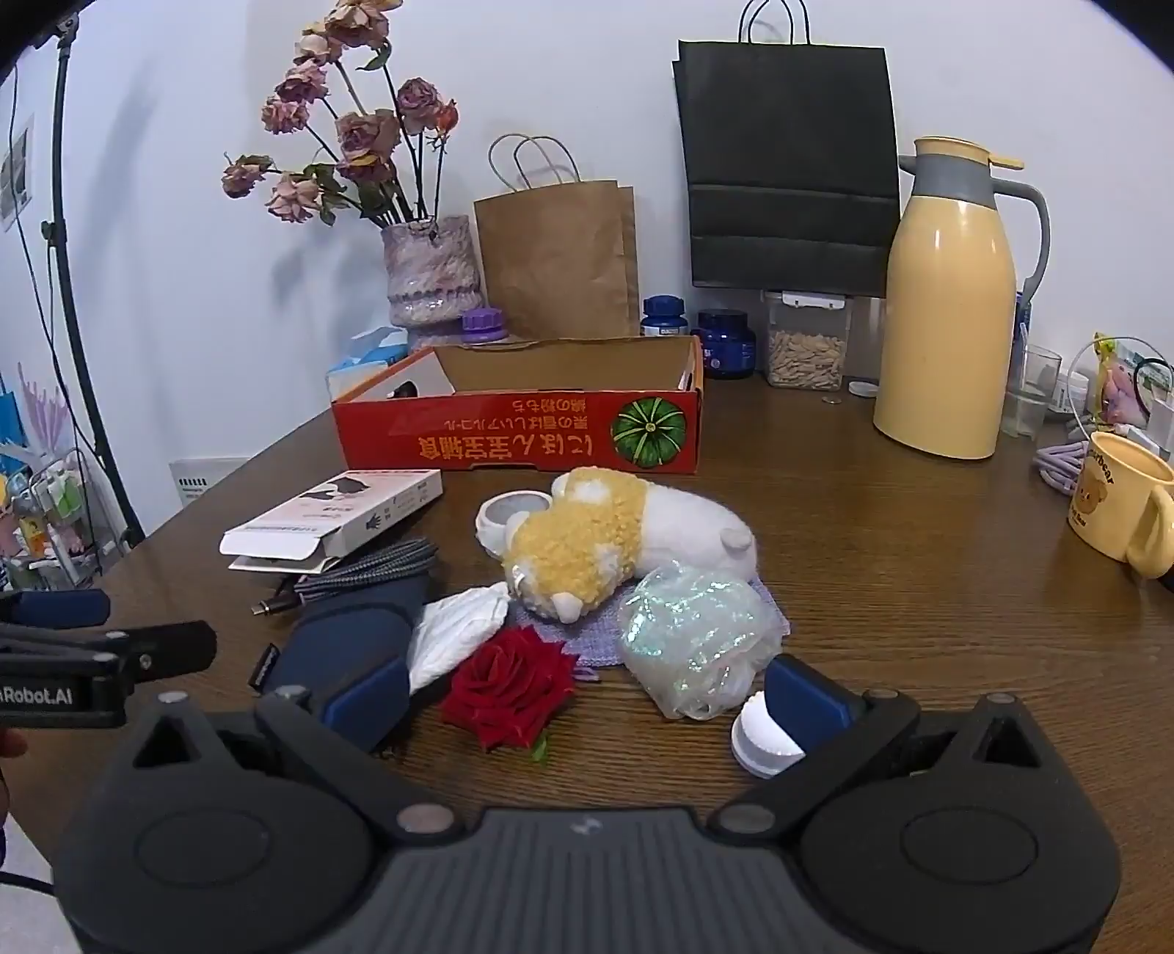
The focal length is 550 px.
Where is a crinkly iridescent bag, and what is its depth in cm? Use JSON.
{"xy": [690, 638], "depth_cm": 20.6}
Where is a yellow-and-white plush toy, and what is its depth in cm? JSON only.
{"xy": [624, 536], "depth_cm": 27.8}
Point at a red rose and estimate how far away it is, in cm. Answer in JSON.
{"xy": [514, 690], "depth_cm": 21.3}
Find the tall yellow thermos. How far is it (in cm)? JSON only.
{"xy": [947, 308], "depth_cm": 38.0}
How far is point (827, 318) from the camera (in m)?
0.576
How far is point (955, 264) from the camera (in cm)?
35.8
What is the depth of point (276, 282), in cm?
80.4
